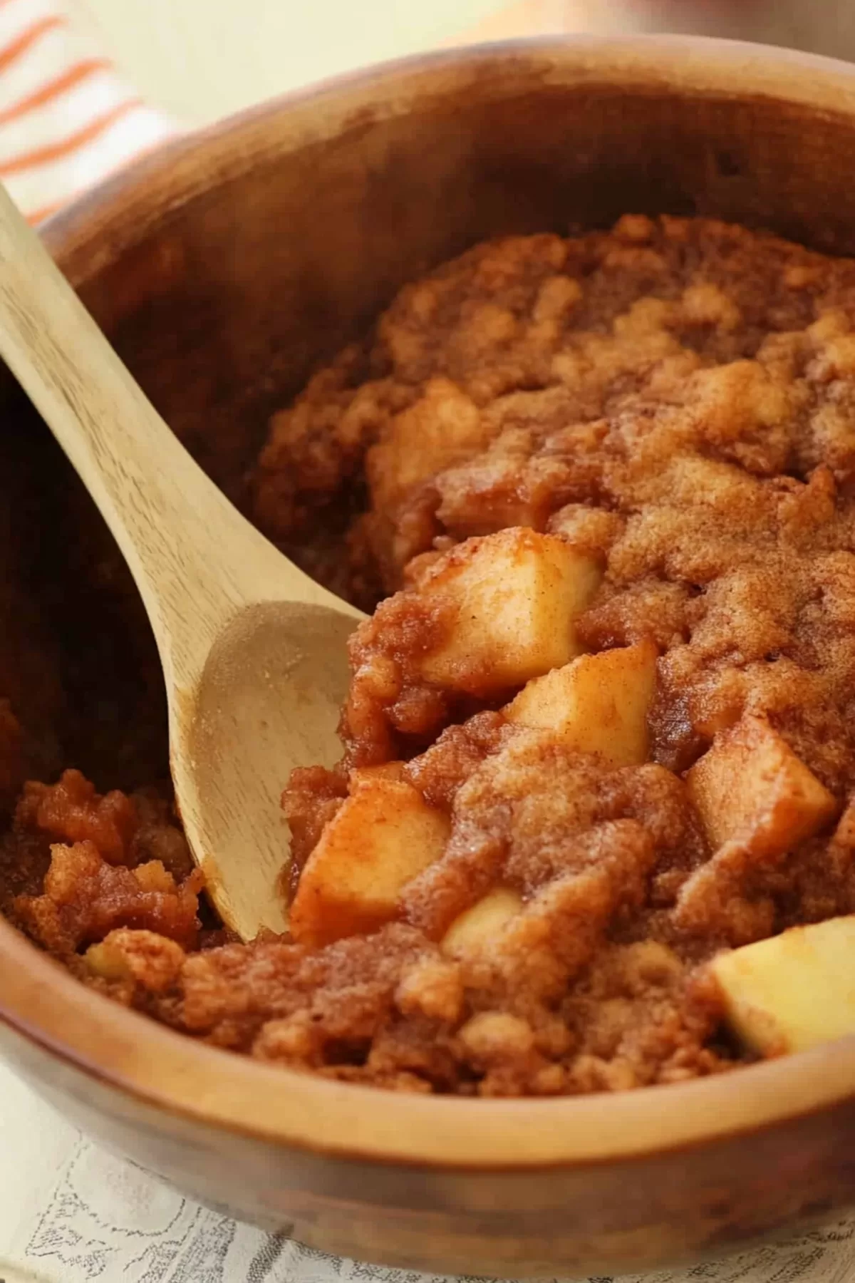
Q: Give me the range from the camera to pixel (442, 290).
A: Roughly 35.5 centimetres.
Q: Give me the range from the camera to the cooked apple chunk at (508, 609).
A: Roughly 29.3 centimetres.
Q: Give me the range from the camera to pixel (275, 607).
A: Roughly 32.6 centimetres.
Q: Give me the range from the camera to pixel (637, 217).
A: Roughly 35.2 centimetres.
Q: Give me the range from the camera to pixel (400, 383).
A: Roughly 35.0 centimetres.
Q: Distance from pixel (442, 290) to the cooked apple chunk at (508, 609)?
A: Roughly 8.4 centimetres.
